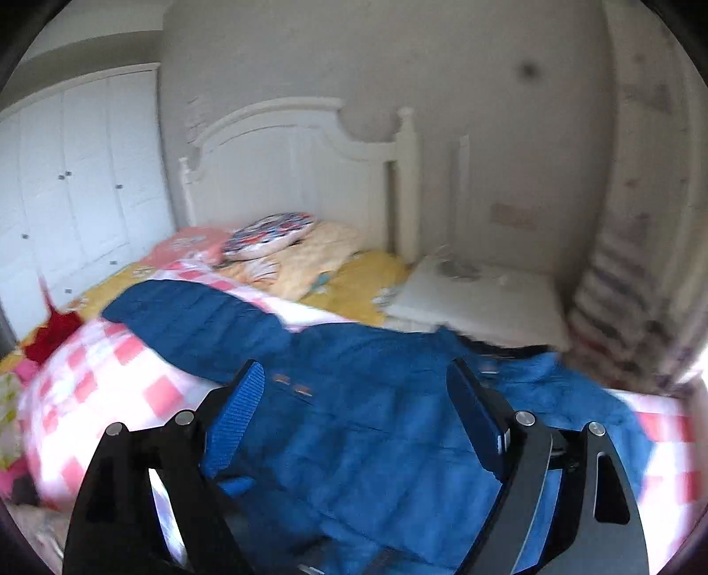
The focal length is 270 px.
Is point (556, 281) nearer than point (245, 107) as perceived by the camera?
Yes

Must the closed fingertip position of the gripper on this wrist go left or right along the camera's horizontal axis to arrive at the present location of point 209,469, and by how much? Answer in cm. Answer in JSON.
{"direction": "left", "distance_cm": 4.4}

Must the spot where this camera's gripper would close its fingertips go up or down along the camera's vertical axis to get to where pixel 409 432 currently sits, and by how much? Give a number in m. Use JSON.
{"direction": "down", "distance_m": 0.097}

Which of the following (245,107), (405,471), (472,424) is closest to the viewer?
(472,424)

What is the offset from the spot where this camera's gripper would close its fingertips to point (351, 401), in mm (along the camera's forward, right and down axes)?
(135, -6, 79)

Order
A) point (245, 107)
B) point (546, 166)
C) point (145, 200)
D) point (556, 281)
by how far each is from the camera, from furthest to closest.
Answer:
point (145, 200) > point (245, 107) > point (556, 281) > point (546, 166)

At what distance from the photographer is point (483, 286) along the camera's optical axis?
2.671 feet

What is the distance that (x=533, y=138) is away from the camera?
671mm

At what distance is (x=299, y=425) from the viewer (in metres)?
0.237

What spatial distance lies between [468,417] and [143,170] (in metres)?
2.310

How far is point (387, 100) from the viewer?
2.693ft

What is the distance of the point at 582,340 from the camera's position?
1.843 ft

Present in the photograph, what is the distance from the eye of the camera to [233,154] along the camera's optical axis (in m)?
1.188

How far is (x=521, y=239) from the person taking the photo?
857mm

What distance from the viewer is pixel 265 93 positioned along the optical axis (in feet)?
3.209

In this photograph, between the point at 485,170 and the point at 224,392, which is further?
the point at 485,170

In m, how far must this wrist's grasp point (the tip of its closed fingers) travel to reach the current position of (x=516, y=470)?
0.090

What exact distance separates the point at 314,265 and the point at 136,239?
1638mm

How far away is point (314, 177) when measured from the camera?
1.077 m

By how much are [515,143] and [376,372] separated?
0.894 meters

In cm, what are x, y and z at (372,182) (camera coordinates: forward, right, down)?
(98.6, 6.2, -41.1)

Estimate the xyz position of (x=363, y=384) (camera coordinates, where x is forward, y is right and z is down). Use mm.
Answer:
(282, 8, 102)

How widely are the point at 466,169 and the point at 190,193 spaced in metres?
1.642

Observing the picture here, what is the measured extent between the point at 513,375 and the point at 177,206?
2.192 metres

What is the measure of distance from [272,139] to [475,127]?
0.865 meters

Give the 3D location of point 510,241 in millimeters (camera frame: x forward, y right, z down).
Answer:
(881, 572, -180)
